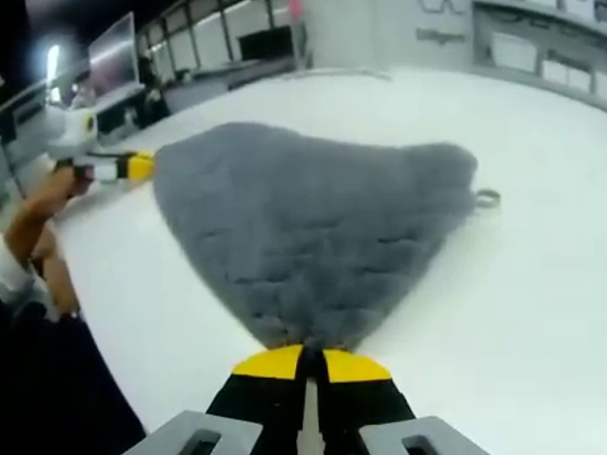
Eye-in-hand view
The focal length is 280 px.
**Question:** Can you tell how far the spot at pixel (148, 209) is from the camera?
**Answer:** 27.2 centimetres from the camera.

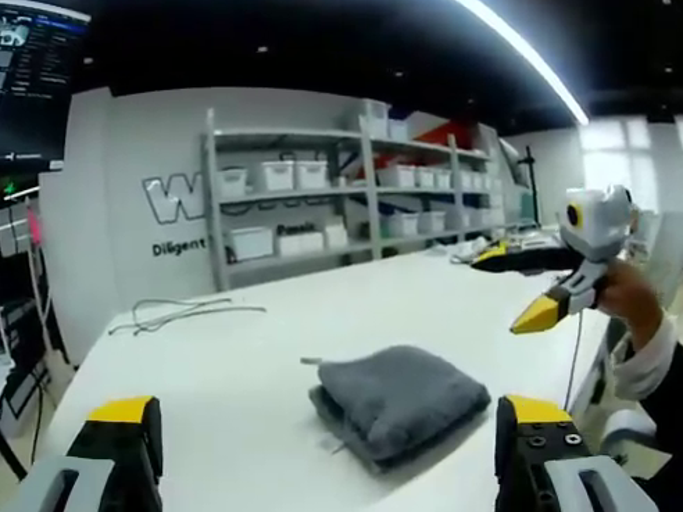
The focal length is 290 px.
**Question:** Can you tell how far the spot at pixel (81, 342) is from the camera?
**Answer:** 196.5 centimetres from the camera.

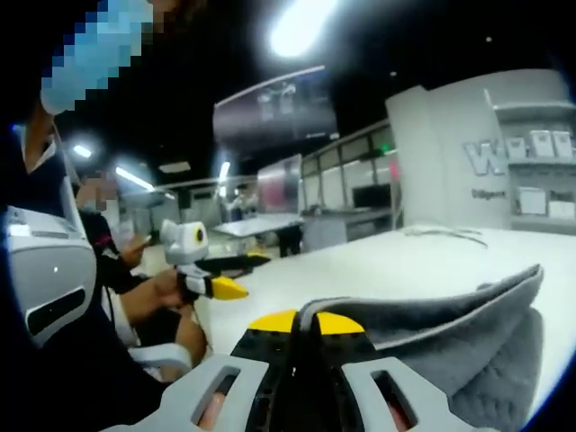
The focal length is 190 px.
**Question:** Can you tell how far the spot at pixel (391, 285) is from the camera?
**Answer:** 37.1 centimetres from the camera.

